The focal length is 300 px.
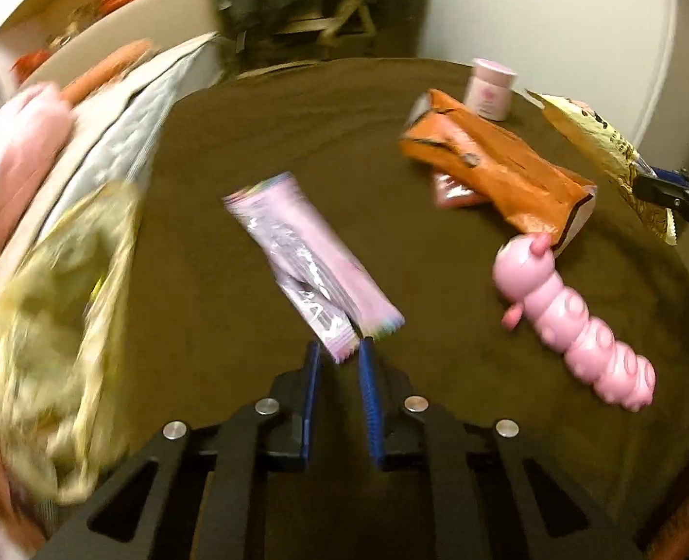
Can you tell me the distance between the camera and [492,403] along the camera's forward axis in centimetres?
11.7

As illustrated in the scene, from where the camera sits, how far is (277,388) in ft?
0.29

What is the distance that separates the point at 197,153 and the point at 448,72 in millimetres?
364

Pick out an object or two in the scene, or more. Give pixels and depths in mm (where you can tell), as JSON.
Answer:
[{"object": "pink snack wrapper", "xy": [311, 264], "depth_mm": 154}, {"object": "orange bag", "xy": [495, 161], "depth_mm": 152}, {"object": "brown table", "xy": [253, 128], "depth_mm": 244}, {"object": "pink caterpillar toy", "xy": [578, 327], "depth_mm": 112}, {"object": "yellowish plastic bag", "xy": [49, 307]}]

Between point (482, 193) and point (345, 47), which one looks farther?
point (345, 47)

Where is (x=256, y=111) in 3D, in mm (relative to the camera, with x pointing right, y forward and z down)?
(-90, 264, -173)

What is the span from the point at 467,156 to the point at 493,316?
93 millimetres

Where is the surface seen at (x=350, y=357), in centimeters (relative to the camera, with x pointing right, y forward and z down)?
(0.3, 13.1, 3.4)

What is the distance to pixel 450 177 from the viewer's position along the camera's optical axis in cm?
18.1

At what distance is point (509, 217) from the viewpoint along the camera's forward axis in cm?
15.2

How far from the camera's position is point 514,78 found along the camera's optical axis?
23.7 cm

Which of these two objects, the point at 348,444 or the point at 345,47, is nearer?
the point at 348,444

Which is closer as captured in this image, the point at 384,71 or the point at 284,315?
the point at 284,315

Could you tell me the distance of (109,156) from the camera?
330 mm

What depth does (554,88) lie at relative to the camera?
0.51 m

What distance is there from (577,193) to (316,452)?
0.19 meters

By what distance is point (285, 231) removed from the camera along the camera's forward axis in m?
0.17

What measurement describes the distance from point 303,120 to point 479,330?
232mm
